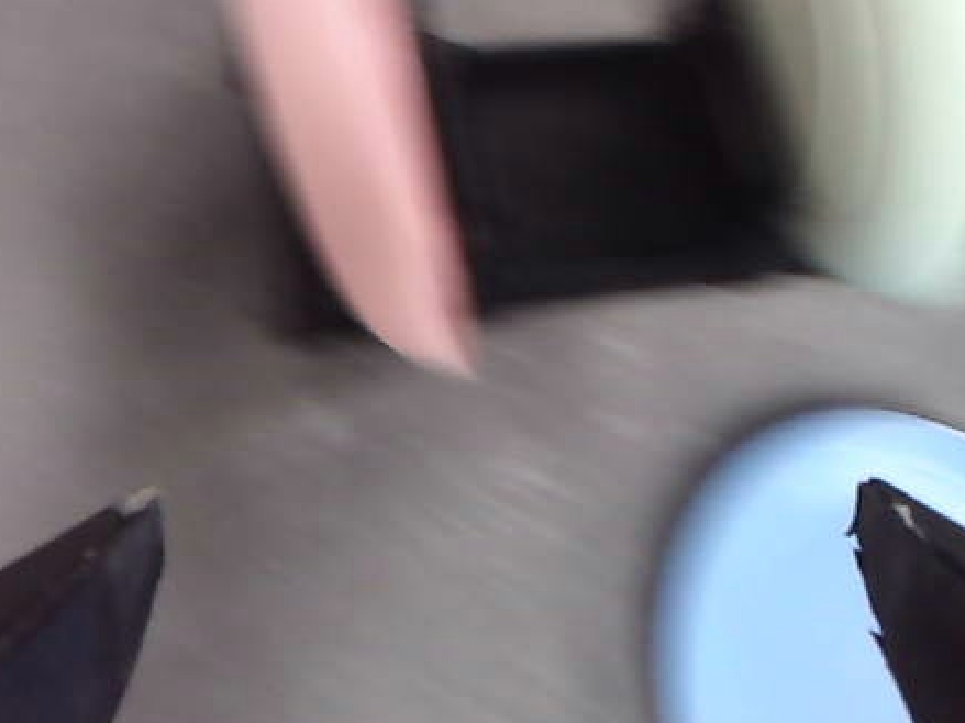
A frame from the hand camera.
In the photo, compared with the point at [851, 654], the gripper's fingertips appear higher.
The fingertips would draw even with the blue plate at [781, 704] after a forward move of 181 millimetres.
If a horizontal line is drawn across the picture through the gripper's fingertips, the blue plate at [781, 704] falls below it.
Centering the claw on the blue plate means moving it 97 millimetres right and 203 millimetres down.
